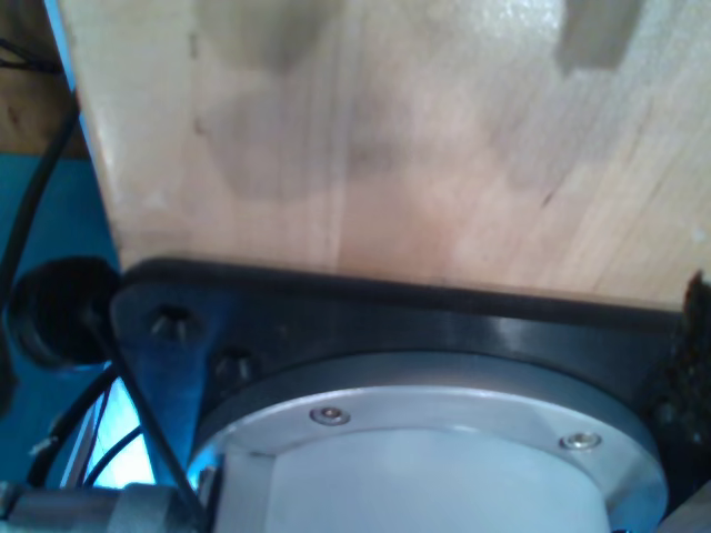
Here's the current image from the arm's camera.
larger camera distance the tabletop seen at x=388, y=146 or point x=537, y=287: point x=537, y=287
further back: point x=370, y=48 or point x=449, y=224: point x=449, y=224
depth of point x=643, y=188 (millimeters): 110
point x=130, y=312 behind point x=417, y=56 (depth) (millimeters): 38
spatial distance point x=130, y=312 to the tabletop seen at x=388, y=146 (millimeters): 63
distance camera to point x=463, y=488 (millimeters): 133
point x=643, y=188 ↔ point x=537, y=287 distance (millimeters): 28
